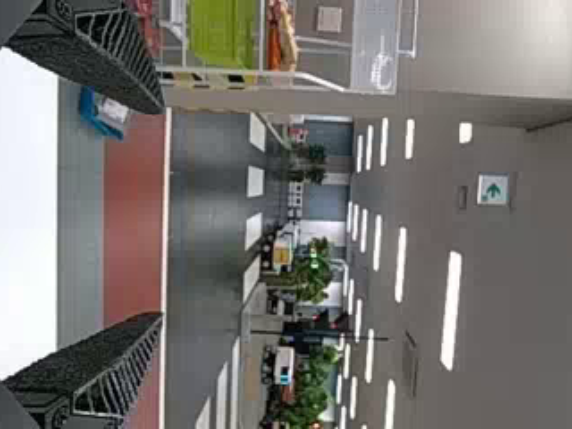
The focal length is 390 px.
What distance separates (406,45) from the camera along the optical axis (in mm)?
1813

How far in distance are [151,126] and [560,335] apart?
3092mm

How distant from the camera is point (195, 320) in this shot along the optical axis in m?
4.089

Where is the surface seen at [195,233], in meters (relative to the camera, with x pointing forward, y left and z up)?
(4.004, 0.903, -0.189)

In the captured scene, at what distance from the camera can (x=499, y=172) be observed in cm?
323.6

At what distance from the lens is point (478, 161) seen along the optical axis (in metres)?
3.706

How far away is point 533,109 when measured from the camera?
219.0 centimetres

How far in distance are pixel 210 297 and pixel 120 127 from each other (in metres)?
2.888

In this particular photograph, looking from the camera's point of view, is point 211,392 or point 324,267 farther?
point 324,267

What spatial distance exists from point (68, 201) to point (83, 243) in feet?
0.860

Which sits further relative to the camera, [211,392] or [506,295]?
[211,392]

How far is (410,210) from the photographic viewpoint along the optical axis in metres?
6.311

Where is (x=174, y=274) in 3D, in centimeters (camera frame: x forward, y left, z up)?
(343.9, 95.9, -51.9)

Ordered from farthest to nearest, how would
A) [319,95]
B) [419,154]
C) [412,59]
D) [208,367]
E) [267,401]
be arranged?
[267,401] > [419,154] > [208,367] > [319,95] > [412,59]

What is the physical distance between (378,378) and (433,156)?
4497mm

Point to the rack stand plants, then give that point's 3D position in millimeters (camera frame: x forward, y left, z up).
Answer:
(315, 276), at (9800, -764, -1561)

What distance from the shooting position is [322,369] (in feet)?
32.685

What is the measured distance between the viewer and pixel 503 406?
2964 millimetres
